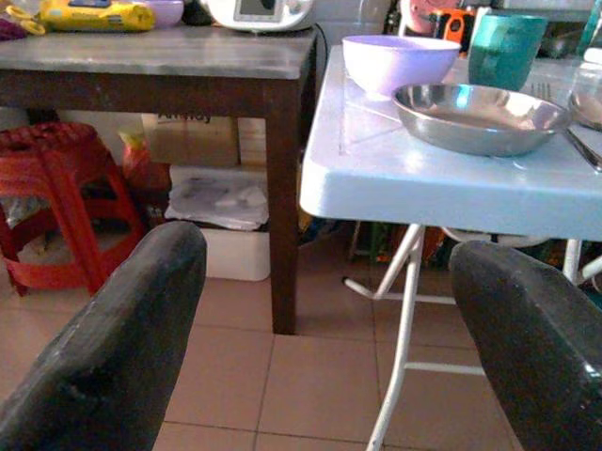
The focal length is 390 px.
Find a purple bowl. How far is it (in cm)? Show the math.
Location: (381, 63)
Edge pixels: (346, 67), (450, 67)
Apparent size = 450 − 346 = 104 px
True size ≈ 12.3 cm
Depth = focal length × true size / apparent size = 390 × 12.3 / 104 = 46.1 cm
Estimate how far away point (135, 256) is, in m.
0.08
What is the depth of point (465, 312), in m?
0.10
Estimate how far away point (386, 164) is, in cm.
30.9
